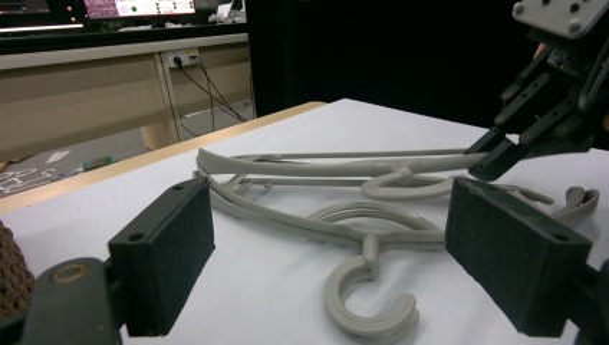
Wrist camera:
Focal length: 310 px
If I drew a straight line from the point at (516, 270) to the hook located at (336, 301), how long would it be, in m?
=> 0.165 m.
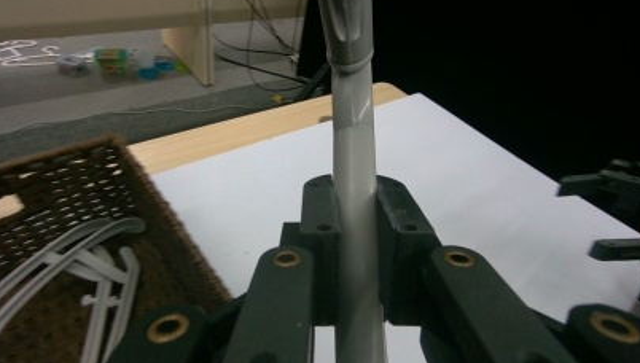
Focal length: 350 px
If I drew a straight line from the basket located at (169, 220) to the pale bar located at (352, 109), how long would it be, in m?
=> 0.212 m.
